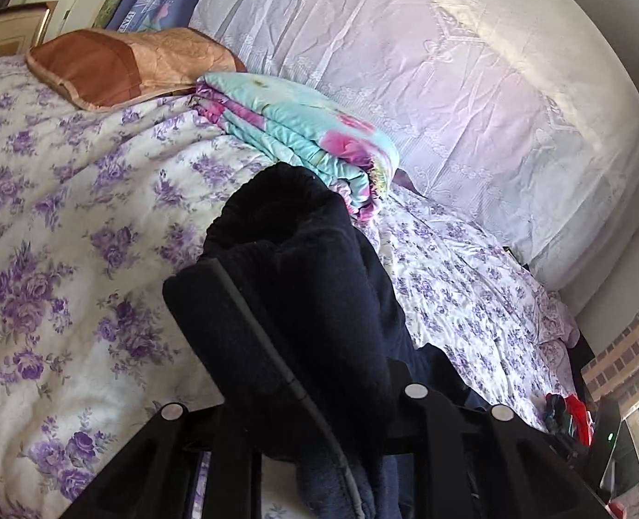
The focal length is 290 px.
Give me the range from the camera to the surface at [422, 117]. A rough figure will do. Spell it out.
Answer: seven hundred forty-five millimetres
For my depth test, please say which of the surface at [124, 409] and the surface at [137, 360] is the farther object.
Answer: the surface at [137, 360]
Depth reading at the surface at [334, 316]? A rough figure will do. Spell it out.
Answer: sixty-six millimetres
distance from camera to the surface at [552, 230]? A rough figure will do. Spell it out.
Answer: seven hundred thirty-one millimetres
